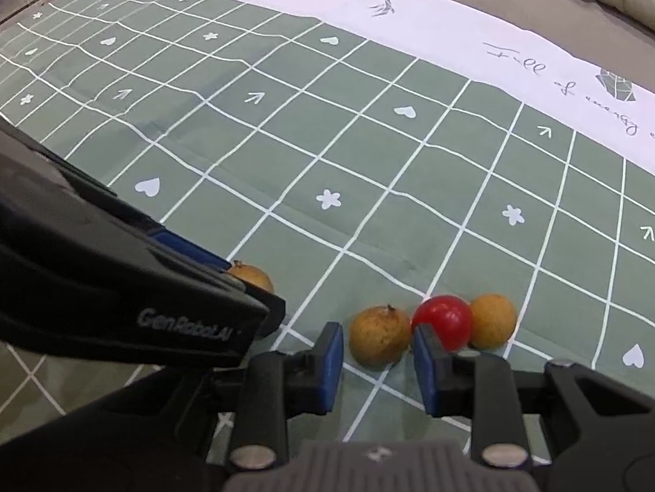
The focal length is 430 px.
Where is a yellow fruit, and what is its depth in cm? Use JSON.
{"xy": [493, 311], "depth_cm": 18.5}
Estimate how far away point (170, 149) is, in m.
0.241
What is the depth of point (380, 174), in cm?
25.1
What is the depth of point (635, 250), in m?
0.244
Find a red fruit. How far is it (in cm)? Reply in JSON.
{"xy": [448, 314], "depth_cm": 17.6}
